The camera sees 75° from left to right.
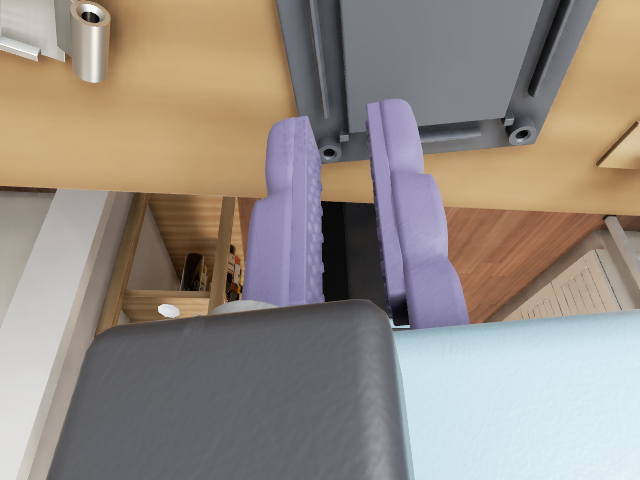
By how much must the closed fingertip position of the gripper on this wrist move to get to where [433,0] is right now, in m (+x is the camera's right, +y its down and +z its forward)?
(0.039, -0.051, 0.022)

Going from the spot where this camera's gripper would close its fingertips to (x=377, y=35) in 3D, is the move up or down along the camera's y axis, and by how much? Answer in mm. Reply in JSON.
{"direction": "up", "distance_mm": 44}

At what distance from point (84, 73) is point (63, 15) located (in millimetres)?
19

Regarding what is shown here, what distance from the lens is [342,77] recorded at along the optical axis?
16.8cm

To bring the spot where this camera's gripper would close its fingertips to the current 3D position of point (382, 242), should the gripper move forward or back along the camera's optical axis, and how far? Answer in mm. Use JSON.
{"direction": "back", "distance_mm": 33}

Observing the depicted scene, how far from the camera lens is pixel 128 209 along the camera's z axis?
1217 mm

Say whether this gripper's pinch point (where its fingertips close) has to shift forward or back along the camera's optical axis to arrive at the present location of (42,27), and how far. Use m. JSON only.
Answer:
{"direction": "forward", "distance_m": 0.032}

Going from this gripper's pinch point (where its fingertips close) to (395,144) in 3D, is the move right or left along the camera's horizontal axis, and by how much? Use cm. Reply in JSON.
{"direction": "right", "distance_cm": 1.8}

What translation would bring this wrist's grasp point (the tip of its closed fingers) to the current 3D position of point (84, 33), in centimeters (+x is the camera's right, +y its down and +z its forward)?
(-7.7, -3.9, 2.1)

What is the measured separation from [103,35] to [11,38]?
0.042 meters

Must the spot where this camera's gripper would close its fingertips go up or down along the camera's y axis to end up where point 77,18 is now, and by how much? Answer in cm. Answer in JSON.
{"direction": "up", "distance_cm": 4.2}

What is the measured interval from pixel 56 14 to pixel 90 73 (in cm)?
2.0

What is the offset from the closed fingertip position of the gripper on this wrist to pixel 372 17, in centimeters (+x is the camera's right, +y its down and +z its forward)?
(1.9, -4.7, 2.7)

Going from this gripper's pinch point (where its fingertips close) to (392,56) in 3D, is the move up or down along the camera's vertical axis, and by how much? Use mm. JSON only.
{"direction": "up", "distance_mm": 40}

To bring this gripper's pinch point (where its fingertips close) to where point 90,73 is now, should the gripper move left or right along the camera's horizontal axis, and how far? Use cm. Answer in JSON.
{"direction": "left", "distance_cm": 8.2}

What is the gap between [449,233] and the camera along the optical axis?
71.11 inches

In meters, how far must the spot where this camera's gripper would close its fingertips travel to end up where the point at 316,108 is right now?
0.071

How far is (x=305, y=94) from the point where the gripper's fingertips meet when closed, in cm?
6.7

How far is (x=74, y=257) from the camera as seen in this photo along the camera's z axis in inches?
36.95

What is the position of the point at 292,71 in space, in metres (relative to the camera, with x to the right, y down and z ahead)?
(-0.011, -0.067, 0.165)
